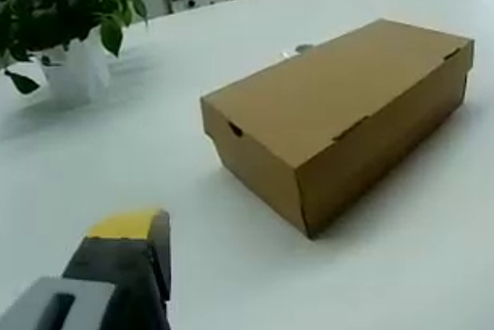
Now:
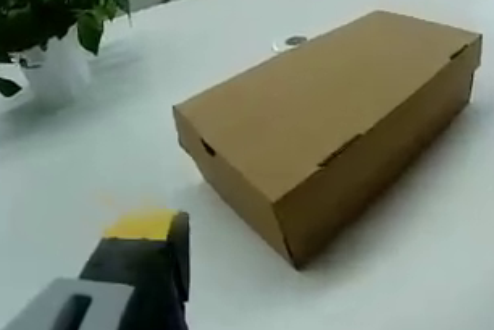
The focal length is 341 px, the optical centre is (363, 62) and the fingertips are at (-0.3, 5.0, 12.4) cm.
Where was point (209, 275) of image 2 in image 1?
[228, 244]
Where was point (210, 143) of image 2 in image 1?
[238, 124]
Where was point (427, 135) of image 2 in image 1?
[424, 128]
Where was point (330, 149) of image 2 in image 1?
[342, 127]
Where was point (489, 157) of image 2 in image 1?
[481, 150]
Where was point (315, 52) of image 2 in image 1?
[324, 54]
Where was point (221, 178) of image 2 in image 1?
[242, 160]
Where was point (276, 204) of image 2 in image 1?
[298, 171]
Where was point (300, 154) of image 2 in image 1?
[316, 132]
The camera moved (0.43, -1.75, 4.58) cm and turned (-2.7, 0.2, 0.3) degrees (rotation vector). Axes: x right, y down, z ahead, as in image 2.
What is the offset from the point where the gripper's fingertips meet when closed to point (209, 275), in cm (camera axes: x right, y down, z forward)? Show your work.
Same point in image 1: (228, 244)
Lens distortion: too large to triangulate
Depth by eye ≈ 21.2 cm
Right of the camera ≈ -12.3 cm
Down from the camera ≈ 17.0 cm
From the fingertips = (right, down, depth) - fingertips = (-12.3, 17.0, 21.2) - (-0.3, 5.0, 12.4) = (-12.0, 12.0, 8.8) cm
If I closed now, would that point be between the fingertips? no
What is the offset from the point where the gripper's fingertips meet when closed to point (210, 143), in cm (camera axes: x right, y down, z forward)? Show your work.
Same point in image 1: (238, 124)
Lens distortion: large, but it mostly cancels out here
With the camera's turn undone = (238, 124) rotated by (2.7, -0.2, -0.3) degrees = (238, 108)
Disparity in y = 108 - 143 = -35 px
Pixels from centre = 108 - 62 = 46 px
Depth = (focal length * move down - pixels from centre * move ahead) / disparity = (341 * (-1.75) - 46 * 4.58) / (-35) = (-596.75 - 210.68) / (-35) = -807.43 / (-35) = 23.1 cm
Right of the camera ≈ -11.4 cm
Down from the camera ≈ 6.0 cm
From the fingertips = (right, down, depth) - fingertips = (-11.4, 6.0, 23.1) - (-0.3, 5.0, 12.4) = (-11.1, 1.0, 10.7) cm
If I closed now, would that point be between the fingertips? no
